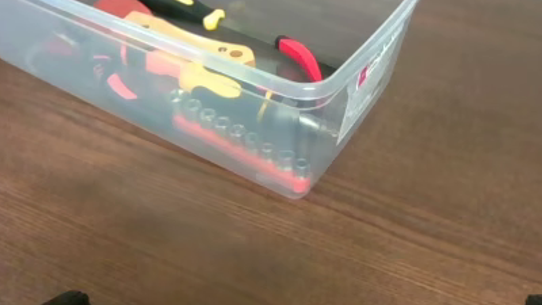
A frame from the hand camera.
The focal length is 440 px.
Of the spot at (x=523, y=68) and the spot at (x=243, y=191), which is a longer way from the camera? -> The spot at (x=523, y=68)
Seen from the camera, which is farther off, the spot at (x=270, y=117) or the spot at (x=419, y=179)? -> The spot at (x=419, y=179)
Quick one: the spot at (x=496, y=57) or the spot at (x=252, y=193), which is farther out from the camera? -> The spot at (x=496, y=57)
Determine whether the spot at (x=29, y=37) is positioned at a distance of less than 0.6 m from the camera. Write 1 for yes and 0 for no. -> 1
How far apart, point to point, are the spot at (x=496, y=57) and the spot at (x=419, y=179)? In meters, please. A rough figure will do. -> 0.20 m
